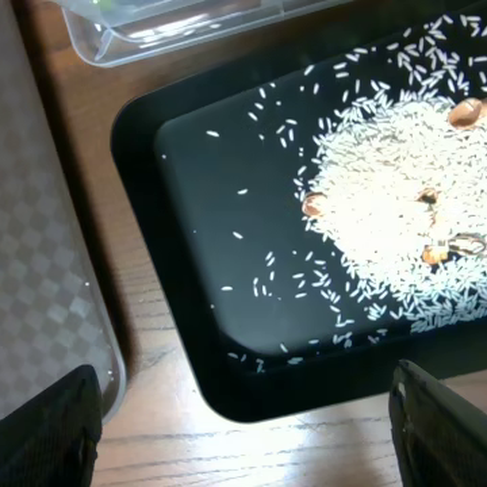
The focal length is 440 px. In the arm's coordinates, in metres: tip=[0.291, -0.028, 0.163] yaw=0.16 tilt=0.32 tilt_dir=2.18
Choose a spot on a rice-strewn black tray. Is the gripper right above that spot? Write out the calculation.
Rice-strewn black tray: pixel (277, 367)
Spot straight below the gripper: (278, 259)
Error right in the image ~ 0.002 m
Error up in the image ~ -0.069 m
Image right, in the arm's axes = (cos(yaw), sin(yaw)) = (cos(0.16), sin(0.16)) = (0.987, 0.159)
Image up, in the arm's axes = (-sin(yaw), cos(yaw)) = (-0.159, 0.987)
Move = error right * image right + error up * image up = 0.002 * (0.987, 0.159) + (-0.069) * (-0.159, 0.987) = (0.013, -0.068) m
Goal = tip + move = (0.291, -0.028) + (0.013, -0.068) = (0.304, -0.096) m
Distance to move = sqrt(0.013**2 + (-0.068)**2) = 0.069 m
Lined up (within 0.02 m)? 0.069 >= 0.02, so no
